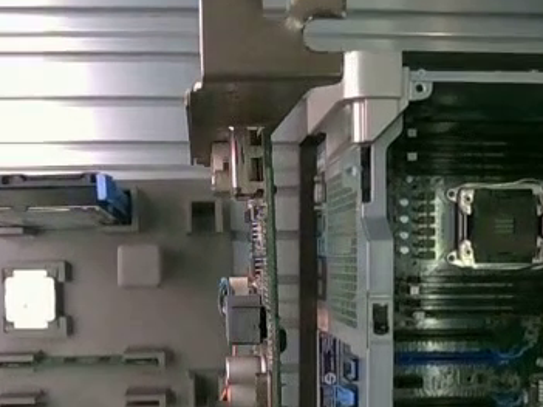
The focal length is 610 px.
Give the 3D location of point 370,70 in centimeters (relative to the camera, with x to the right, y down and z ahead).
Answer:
(6.1, -8.2, 39.7)

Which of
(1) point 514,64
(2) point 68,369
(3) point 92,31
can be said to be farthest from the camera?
(3) point 92,31

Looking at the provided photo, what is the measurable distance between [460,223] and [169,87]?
28.3 cm

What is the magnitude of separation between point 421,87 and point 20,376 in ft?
1.299

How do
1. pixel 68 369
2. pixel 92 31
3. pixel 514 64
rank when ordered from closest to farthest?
pixel 514 64
pixel 68 369
pixel 92 31

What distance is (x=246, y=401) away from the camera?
146 millimetres

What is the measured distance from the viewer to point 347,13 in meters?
0.580

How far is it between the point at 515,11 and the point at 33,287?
501 millimetres

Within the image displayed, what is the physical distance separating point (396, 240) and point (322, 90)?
0.161 meters

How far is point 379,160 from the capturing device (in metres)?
0.409

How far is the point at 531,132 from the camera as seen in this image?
0.565m

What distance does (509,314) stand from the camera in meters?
0.549

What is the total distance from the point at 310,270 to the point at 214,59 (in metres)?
0.435

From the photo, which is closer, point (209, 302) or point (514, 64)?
point (514, 64)

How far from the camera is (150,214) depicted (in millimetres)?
533

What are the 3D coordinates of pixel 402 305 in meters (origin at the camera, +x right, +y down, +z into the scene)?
(0.114, 0.090, 0.536)

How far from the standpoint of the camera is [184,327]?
527 mm

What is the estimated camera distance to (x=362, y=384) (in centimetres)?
38.8

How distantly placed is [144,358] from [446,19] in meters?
0.408

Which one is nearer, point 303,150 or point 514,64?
point 514,64

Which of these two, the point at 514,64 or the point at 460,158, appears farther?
the point at 460,158

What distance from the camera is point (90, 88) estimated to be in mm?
545

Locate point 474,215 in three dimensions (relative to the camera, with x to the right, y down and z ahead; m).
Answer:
(0.176, 0.012, 0.553)
